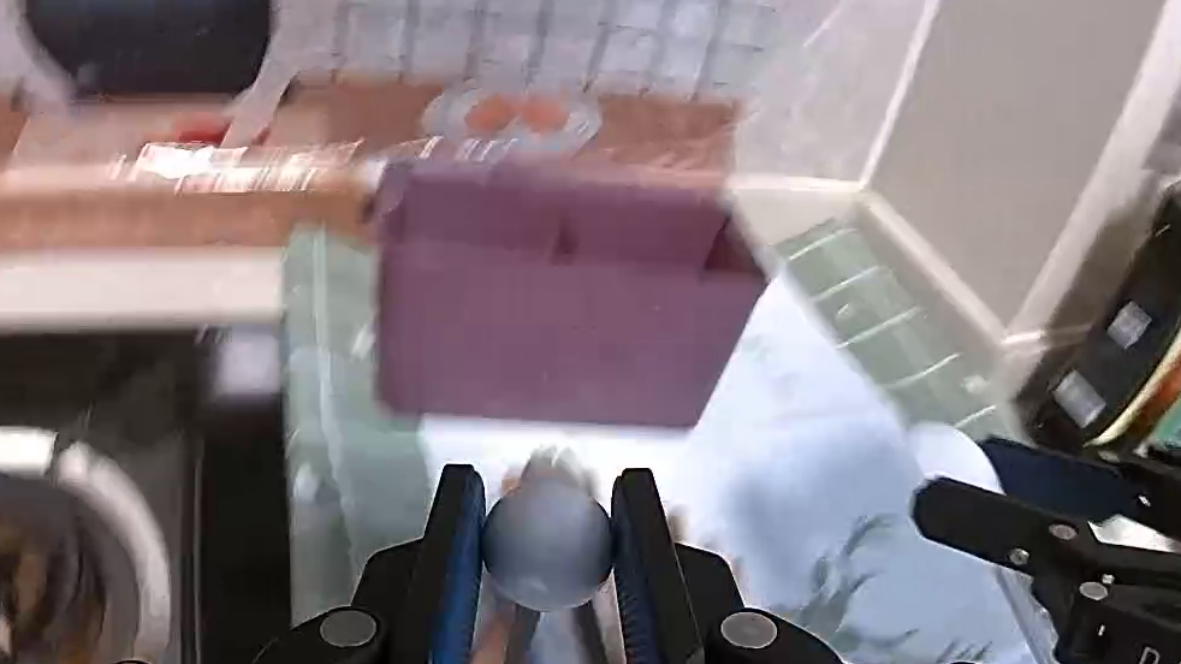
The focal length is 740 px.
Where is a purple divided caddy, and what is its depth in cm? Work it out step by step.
Position in the image: (529, 294)
Edge pixels: (379, 283), (752, 307)
Apparent size = √((752 − 379)² + (307 − 283)²) = 374 px
Physical size ≈ 17.7 cm
Distance = focal length × physical size / apparent size = 740 × 17.7 / 374 = 35.0 cm
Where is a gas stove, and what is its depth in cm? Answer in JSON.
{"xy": [35, 527], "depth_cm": 23.7}
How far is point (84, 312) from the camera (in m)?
0.38
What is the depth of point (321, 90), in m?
0.42
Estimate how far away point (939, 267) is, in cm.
50.5
